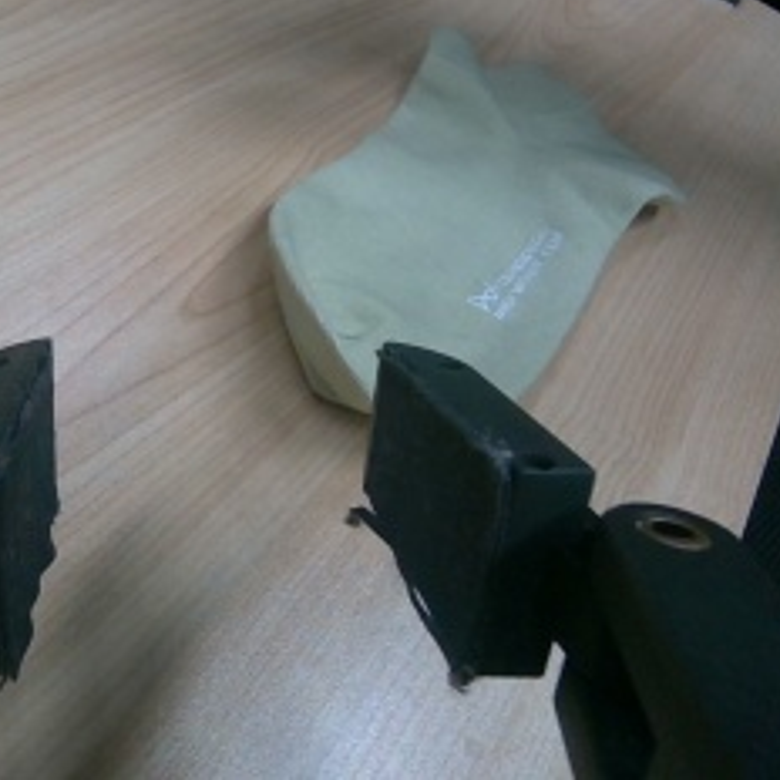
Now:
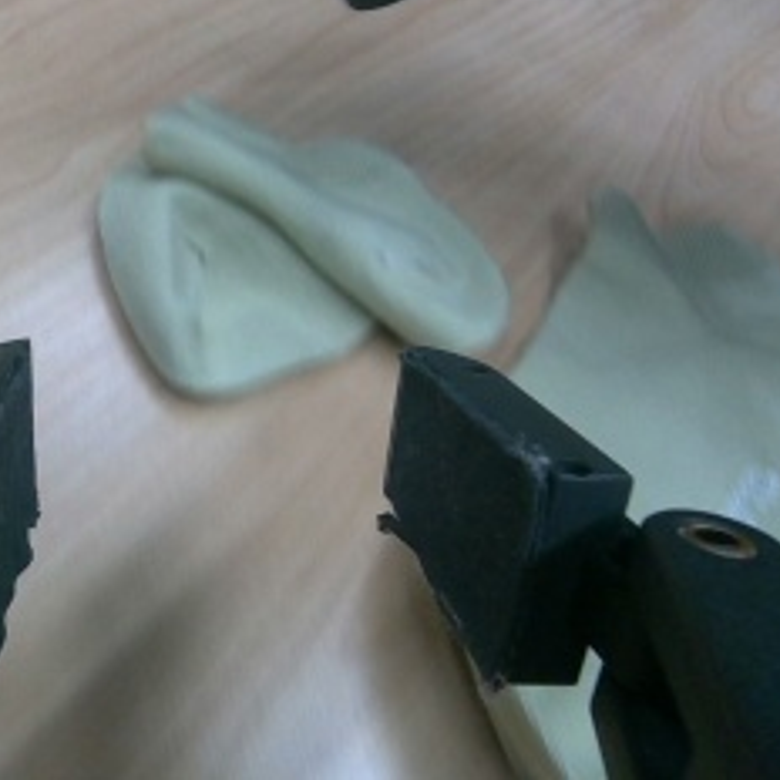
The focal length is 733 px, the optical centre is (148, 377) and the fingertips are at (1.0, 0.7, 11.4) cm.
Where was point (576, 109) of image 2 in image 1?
out of view
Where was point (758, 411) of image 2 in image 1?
[551, 190]
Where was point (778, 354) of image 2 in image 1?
[575, 156]
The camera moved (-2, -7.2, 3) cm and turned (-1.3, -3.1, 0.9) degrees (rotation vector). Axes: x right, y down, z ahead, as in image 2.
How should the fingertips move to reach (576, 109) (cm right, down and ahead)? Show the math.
Match in image 1: out of view, so can't triangulate
Estimated depth: about 25.9 cm
Right of the camera: about 15.3 cm
Down from the camera: about -9.6 cm
Offset = (right, down, depth) - fingertips = (15.3, -9.6, 25.9) - (1.0, 0.7, 11.4) = (14.3, -10.3, 14.5) cm
Would closing now pinch that exact spot? no
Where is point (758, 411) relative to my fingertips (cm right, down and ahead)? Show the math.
Match in image 1: (551, 190)
Lens distortion: small
With the camera's turn undone = (551, 190) rotated by (1.3, 3.1, -0.9) degrees = (604, 159)
Shift in y = 159 - 411 = -252 px
Pixels from centre = 159 - 377 = -218 px
Depth = (focal length * move down - pixels from centre * move ahead) / shift = (733 * (-7.2) - (-218) * 3) / (-252) = (-5277.6 - (-654)) / (-252) = -4623.6 / (-252) = 18.3 cm
Right of the camera: about 15.4 cm
Down from the camera: about 0.9 cm
Offset = (right, down, depth) - fingertips = (15.4, 0.9, 18.3) - (1.0, 0.7, 11.4) = (14.4, 0.2, 6.9) cm
Would closing now pinch that exact spot? no
